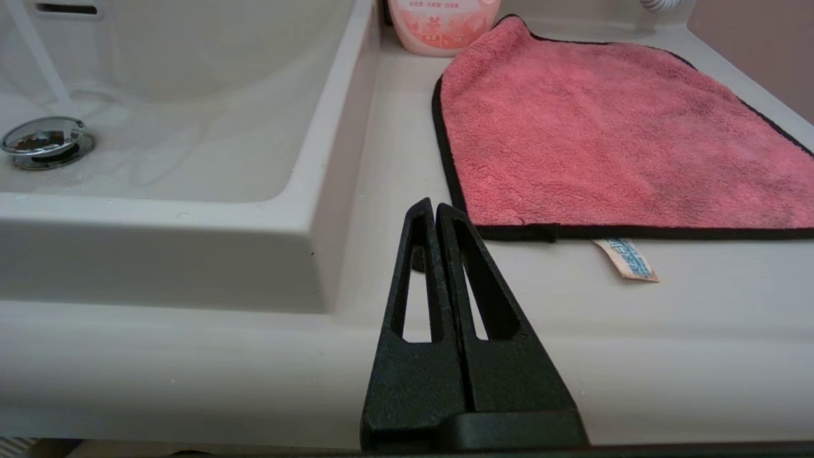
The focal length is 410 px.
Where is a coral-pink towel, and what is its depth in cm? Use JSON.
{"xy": [603, 145], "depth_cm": 30.0}
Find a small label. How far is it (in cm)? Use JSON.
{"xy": [631, 264], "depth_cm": 21.9}
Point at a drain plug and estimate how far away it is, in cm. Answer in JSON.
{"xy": [46, 142], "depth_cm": 36.7}
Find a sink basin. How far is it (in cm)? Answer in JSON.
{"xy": [191, 218], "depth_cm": 16.0}
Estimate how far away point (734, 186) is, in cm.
27.1
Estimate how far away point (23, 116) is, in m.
0.434
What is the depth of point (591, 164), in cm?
28.2
